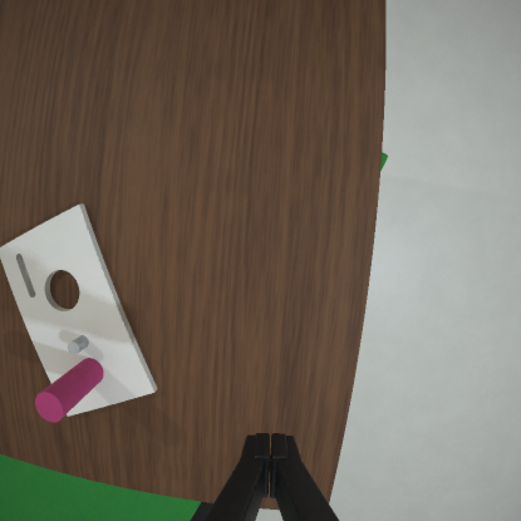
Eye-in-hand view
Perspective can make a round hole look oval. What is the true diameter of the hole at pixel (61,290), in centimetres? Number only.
3.3
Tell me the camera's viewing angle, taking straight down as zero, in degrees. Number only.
6
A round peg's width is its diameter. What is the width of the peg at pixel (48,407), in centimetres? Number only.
2.3
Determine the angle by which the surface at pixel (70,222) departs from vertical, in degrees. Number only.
90
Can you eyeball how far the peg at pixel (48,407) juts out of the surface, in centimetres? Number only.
6.9
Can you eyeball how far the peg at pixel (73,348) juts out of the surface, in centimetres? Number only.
1.7
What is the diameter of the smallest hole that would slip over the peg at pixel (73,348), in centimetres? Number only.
1.0
